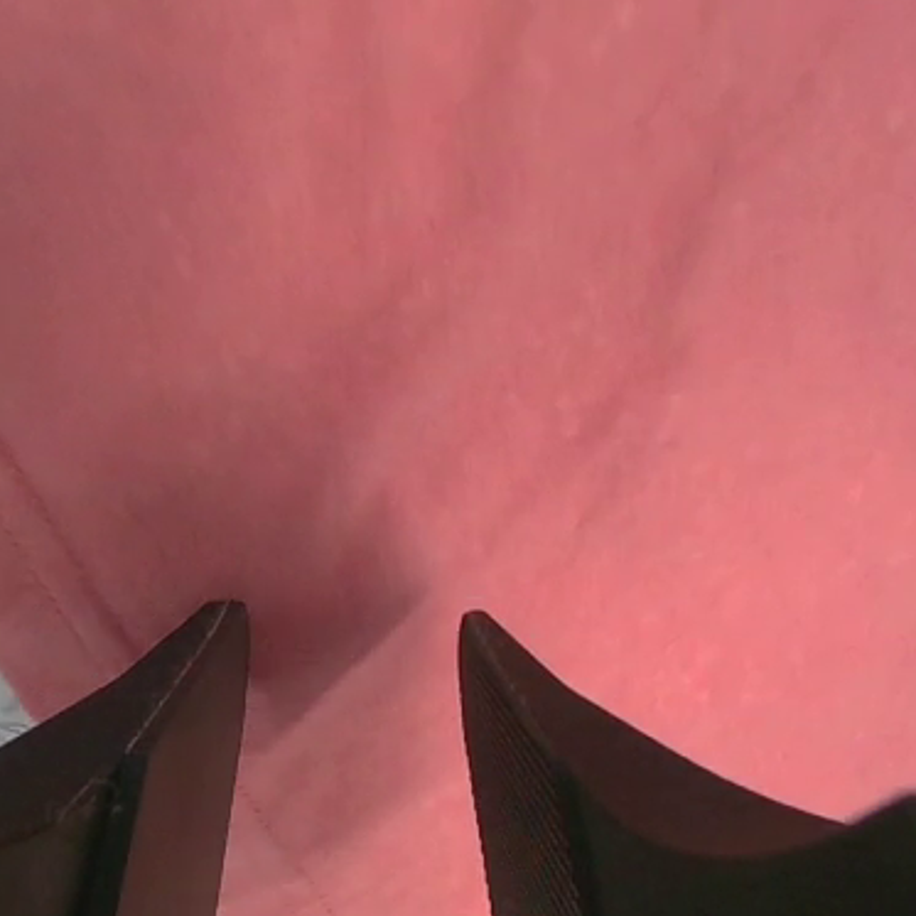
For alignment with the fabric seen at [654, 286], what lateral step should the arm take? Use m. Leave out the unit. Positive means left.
-0.048
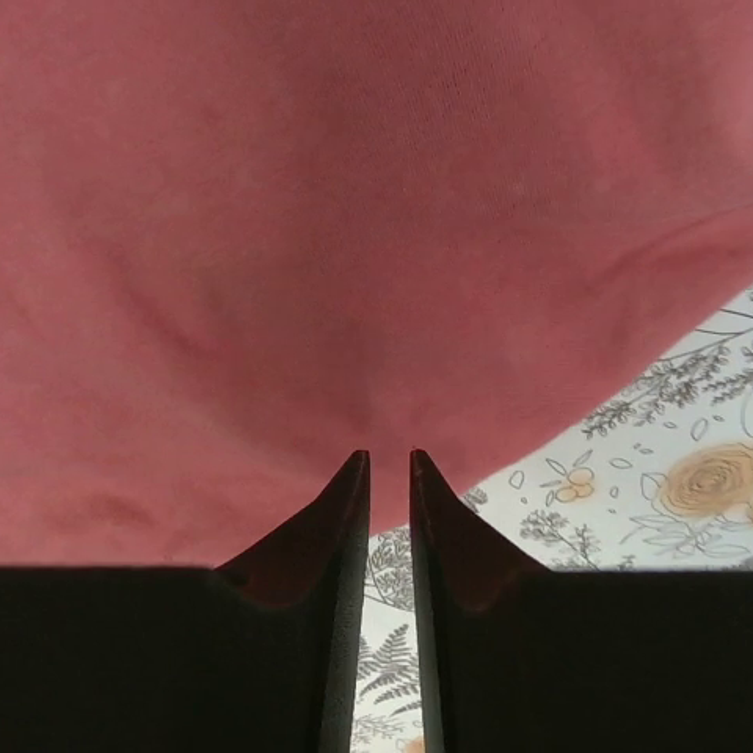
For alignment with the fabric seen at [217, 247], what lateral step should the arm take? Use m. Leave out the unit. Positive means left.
0.039
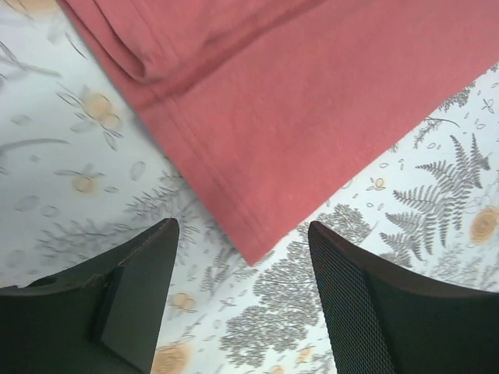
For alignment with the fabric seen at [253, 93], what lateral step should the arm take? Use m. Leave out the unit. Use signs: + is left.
-0.007
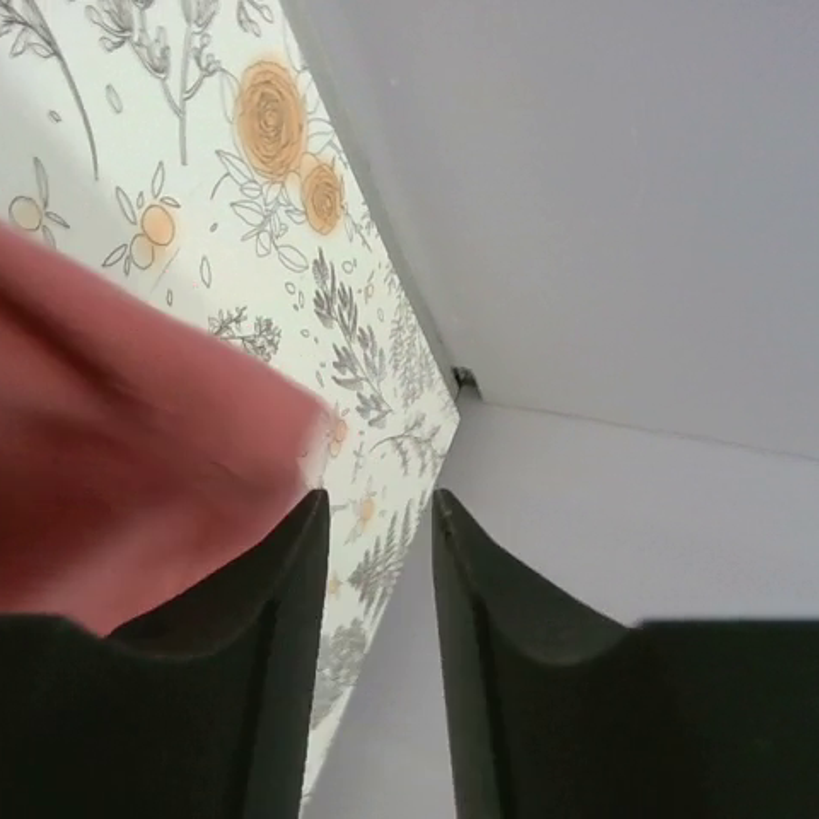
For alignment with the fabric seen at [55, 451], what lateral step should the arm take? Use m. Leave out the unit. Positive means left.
0.078
